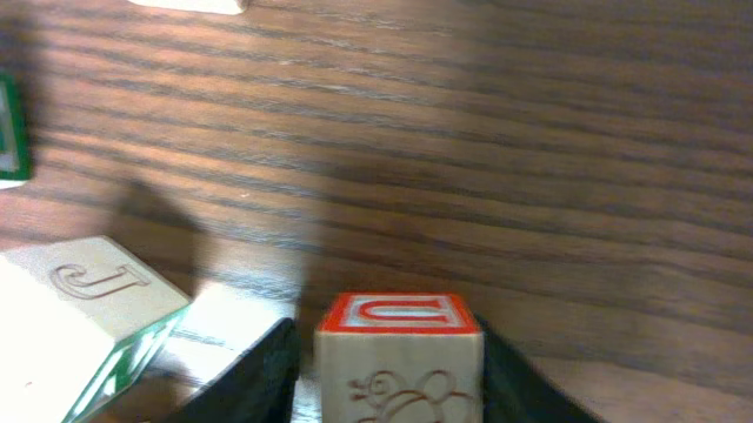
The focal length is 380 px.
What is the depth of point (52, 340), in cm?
7.3
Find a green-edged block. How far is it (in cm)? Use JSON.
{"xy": [19, 158], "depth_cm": 10.0}
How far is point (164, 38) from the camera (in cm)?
10.0
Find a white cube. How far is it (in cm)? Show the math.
Location: (398, 340)
Endpoints: (317, 357), (482, 357)
Size in pixels = 482 - 317 = 165 px
Physical size ≈ 3.0 cm
Depth = focal length × physical size / size in pixels = 380 × 3.0 / 165 = 6.9 cm
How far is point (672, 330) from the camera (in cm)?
9.6
